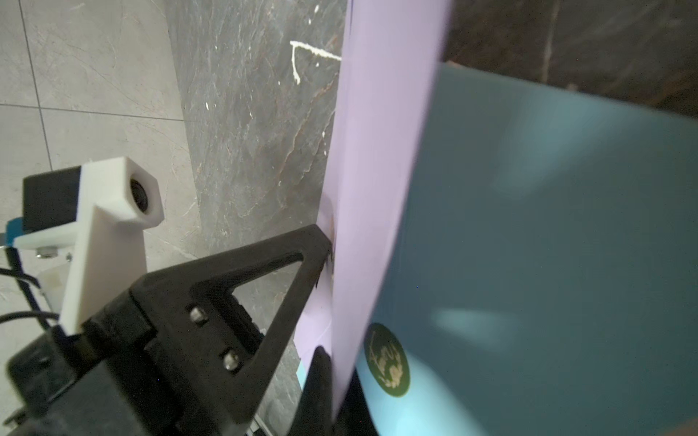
Is distance camera to the light blue paper envelope near x=548, y=245 smaller than 4 centimeters? no
Which is farther out, the spot at pixel x=217, y=64 or the spot at pixel x=69, y=96? Answer in a sentence. It's the spot at pixel x=69, y=96.
How far back from the lens is the spot at pixel x=177, y=311? Tell me briefly. 8.5 centimeters, roughly.
Which has more distance from the camera: the spot at pixel x=362, y=406 or the spot at pixel x=108, y=74? Answer in a sentence. I think the spot at pixel x=108, y=74.
how far away is the spot at pixel x=136, y=367 from the camera in this shot
Answer in a sentence. Its depth is about 7.8 centimeters.
camera to the spot at pixel x=374, y=339 distance pls
Tell me briefly. Estimated at 11.9 centimeters.
Roughly how far is the light blue paper envelope near x=548, y=245 from the spot at pixel x=362, y=406 in the actual scene? Tell me briefly. About 6.7 centimeters, straight-line.
